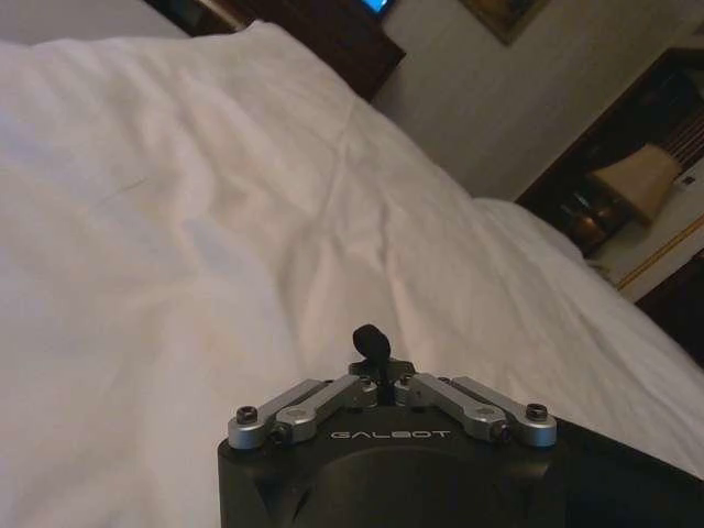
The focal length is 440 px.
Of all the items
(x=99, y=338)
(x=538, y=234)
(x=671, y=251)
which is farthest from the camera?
(x=671, y=251)

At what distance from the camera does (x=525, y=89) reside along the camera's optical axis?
3.340m

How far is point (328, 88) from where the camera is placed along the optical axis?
1.077 meters

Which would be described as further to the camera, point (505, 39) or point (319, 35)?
point (505, 39)

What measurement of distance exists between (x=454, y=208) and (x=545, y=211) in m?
2.824

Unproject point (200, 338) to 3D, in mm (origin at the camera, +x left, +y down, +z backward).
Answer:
(80, 36, -227)

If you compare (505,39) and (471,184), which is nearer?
(505,39)

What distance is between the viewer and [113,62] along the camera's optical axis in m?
0.387

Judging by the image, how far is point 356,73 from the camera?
2.816 m

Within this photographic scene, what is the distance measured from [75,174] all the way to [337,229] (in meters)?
0.247

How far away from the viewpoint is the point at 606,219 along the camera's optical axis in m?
2.439

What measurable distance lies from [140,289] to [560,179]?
12.380 feet

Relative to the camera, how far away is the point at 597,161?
10.875 feet

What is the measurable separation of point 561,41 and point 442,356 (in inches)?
142.29

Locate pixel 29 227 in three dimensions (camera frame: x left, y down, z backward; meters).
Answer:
(0.156, -0.020, -0.207)

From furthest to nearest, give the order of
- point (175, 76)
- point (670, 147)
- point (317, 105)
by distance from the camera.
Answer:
1. point (670, 147)
2. point (317, 105)
3. point (175, 76)

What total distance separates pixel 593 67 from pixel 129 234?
390.4 cm

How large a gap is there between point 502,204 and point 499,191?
2167 millimetres

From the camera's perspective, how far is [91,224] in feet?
0.768

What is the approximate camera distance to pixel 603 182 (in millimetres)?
2356

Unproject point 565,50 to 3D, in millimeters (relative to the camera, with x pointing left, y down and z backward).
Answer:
(-1586, -1636, -3208)

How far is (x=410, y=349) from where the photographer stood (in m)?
0.360

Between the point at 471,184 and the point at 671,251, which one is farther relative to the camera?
the point at 471,184
